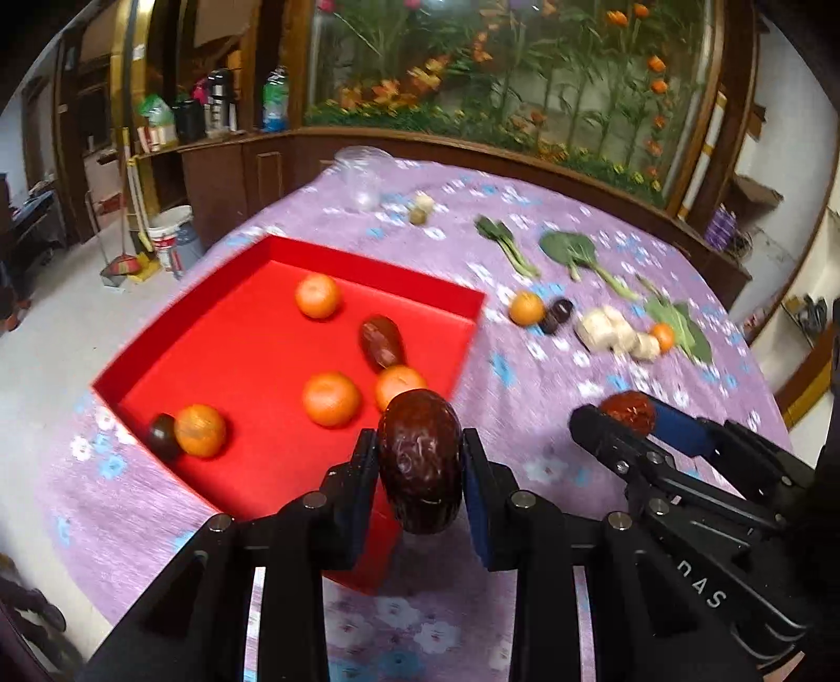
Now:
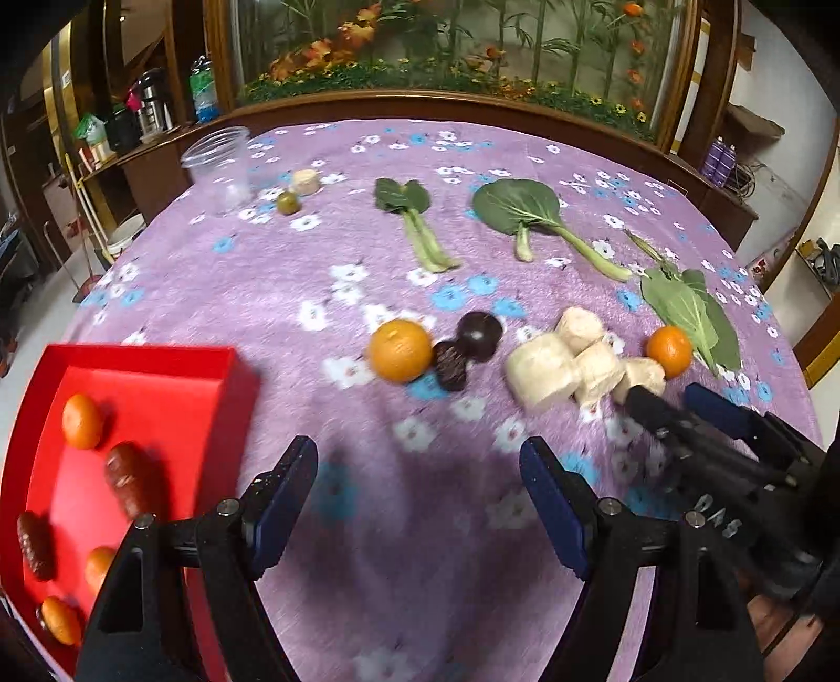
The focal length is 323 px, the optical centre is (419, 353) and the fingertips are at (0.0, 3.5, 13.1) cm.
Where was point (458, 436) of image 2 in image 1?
[558, 355]
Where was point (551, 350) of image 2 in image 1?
[602, 316]
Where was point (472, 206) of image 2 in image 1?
[539, 245]
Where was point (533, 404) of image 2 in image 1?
[594, 342]
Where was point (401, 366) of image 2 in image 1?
[530, 315]
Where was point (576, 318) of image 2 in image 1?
[609, 309]
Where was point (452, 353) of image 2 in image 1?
[551, 316]
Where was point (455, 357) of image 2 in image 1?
[552, 317]
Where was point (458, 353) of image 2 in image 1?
[553, 316]
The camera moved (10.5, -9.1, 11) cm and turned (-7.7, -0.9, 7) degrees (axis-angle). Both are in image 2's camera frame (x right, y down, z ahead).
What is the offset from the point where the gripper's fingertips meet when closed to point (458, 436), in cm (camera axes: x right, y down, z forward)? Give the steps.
Same point in image 1: (558, 355)
Lens distortion: small
Corrected for the turn = (558, 355) rotated by (7.7, 0.9, -7) degrees = (562, 294)
Shift in y = 294 - 436 = -142 px
Pixels from centre = 294 - 353 = -59 px
Depth = (focal length * move down - pixels from centre * move ahead) / shift = (323 * (-9.1) - (-59) * 11) / (-142) = (-2939.3 - (-649)) / (-142) = -2290.3 / (-142) = 16.1 cm
Right of the camera = (x - centre x) * depth / focal length = (458 - 419) * 16.1 / 323 = 1.9 cm
Down from the camera = (y - centre y) * depth / focal length = (436 - 353) * 16.1 / 323 = 4.1 cm
Offset = (right, down, depth) - fingertips = (1.9, 4.1, 16.1) - (0.0, 3.5, 13.1) = (1.9, 0.6, 3.0) cm
Between the fingers? no
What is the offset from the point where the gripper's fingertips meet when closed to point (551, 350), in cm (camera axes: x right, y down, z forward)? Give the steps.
Same point in image 1: (602, 316)
Lens distortion: too large to triangulate
Depth by eye ≈ 14.9 cm
Right of the camera ≈ 6.5 cm
Down from the camera ≈ -0.2 cm
Offset = (right, down, depth) - fingertips = (6.5, -0.2, 14.9) - (0.0, 3.5, 13.1) = (6.5, -3.7, 1.8) cm
Between the fingers? no
